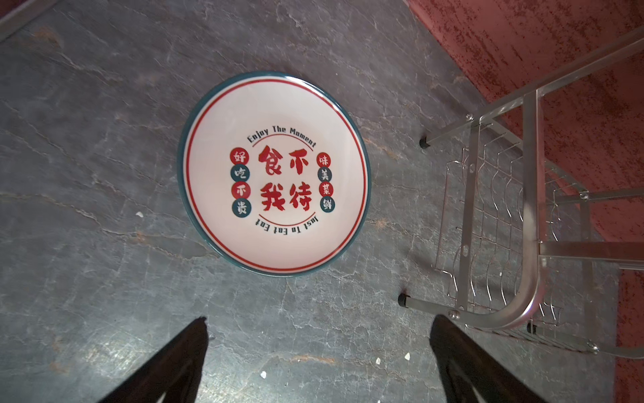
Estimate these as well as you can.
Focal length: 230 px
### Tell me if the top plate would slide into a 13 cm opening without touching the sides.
No.

